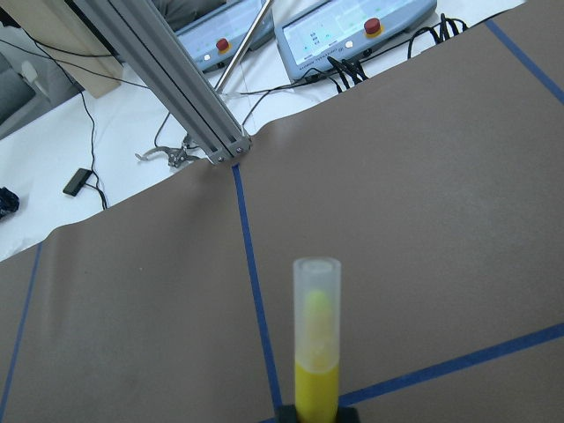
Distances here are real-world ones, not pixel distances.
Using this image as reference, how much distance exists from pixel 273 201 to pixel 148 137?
21.11 inches

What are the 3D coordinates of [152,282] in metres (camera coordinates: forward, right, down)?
(0.559, -0.178, 0.099)

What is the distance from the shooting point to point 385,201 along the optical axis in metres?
0.471

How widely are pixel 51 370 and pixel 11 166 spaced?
869mm

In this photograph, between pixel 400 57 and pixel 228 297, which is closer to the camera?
pixel 228 297

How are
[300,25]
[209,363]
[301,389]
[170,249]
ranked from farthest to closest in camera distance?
1. [300,25]
2. [170,249]
3. [209,363]
4. [301,389]

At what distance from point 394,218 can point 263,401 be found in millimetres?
237

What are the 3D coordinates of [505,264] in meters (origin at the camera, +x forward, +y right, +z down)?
(0.379, 0.209, 0.051)

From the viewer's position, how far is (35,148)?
118.3cm

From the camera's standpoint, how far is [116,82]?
1.155 m

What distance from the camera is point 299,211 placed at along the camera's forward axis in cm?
51.7

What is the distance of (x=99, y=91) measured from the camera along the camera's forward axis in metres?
1.163

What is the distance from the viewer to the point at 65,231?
2.325 ft

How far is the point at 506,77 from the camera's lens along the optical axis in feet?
1.614

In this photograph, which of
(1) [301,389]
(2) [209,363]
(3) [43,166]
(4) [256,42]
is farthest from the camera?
(3) [43,166]

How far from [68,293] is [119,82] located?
0.743m

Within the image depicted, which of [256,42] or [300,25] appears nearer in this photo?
[300,25]

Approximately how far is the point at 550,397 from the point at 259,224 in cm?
34.7

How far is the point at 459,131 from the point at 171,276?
408 mm

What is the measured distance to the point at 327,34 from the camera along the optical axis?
82.1cm

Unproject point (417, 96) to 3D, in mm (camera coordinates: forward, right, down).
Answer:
(536, 178, -150)

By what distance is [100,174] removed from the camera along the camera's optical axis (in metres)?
0.959

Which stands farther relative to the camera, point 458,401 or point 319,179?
point 319,179
